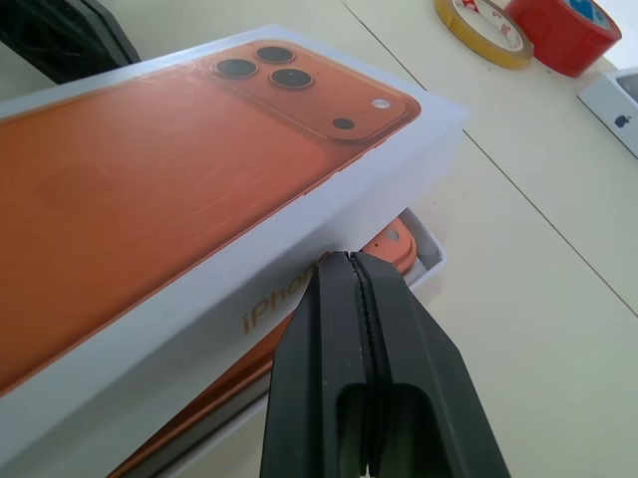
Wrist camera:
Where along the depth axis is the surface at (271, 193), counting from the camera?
I'd say 9.6 centimeters.

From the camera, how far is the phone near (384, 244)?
About 14.7 centimeters.

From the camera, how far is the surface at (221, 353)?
Depth: 8.7 centimeters.

